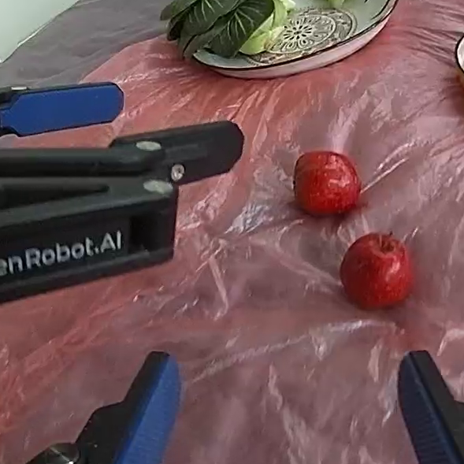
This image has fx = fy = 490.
Moving the smaller apple at (374,273) away from the photo's centre by pushing: which side is the pusher on, left or right? Answer: left
If one arm comes in from the left edge of the photo and another from the right, which arm is farther from the smaller apple at (374,273), right or left? Answer: left
